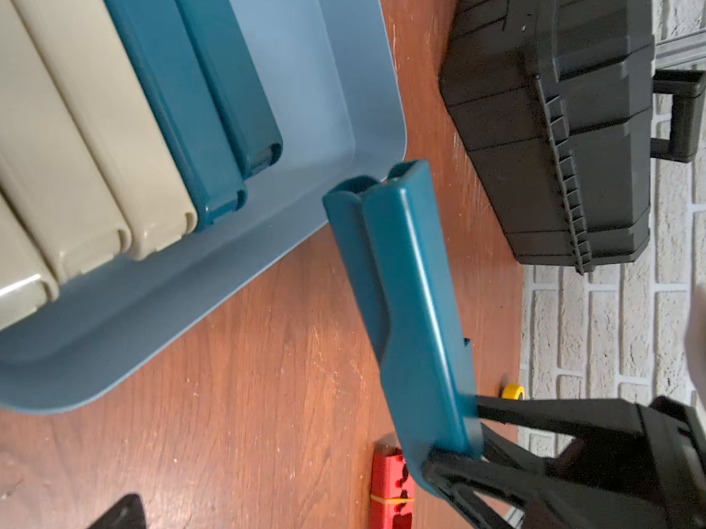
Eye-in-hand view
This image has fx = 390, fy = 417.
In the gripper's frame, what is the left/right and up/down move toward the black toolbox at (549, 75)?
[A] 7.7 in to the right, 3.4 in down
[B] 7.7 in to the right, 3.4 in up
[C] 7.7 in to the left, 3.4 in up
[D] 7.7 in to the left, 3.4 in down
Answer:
B
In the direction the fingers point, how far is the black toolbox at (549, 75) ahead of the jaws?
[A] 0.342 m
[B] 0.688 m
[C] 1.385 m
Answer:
A
